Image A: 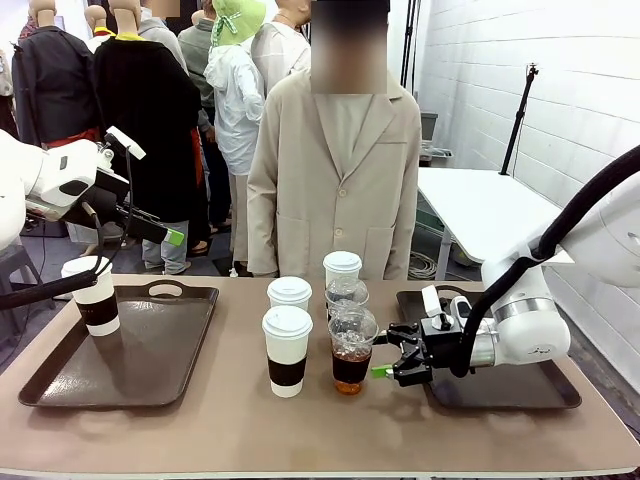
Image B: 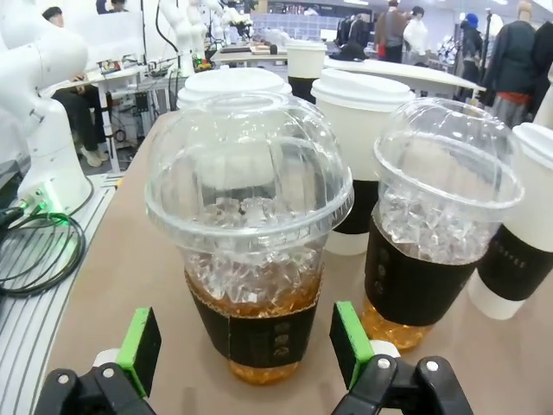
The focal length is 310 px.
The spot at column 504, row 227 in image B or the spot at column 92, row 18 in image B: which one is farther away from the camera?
The spot at column 92, row 18 in image B.

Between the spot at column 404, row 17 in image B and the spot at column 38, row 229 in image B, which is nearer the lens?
The spot at column 38, row 229 in image B.

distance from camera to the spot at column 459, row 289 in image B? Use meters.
Approx. 0.166 meters.

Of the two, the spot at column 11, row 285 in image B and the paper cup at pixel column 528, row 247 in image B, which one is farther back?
The spot at column 11, row 285 in image B.

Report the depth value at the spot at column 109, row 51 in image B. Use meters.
Approx. 1.759 meters.

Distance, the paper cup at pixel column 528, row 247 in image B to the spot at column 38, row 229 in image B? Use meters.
Approx. 0.807 meters.

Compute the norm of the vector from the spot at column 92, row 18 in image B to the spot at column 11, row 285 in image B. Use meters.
Approx. 2.009 meters.

